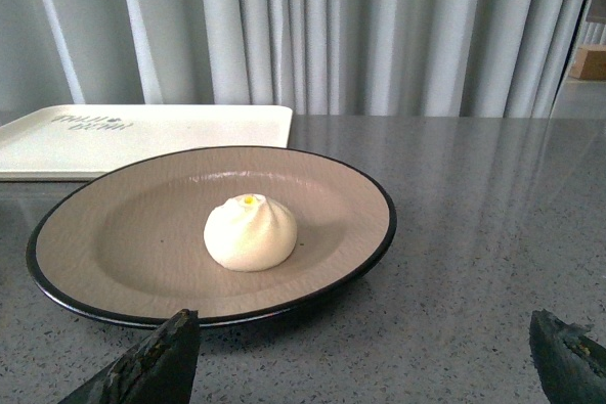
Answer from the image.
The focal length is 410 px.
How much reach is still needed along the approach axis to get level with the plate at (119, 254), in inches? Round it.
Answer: 5 in
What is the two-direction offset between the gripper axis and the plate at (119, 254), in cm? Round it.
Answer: 14 cm left, 7 cm down
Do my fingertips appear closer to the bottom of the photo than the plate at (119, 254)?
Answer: yes
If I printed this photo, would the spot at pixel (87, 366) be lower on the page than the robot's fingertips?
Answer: yes
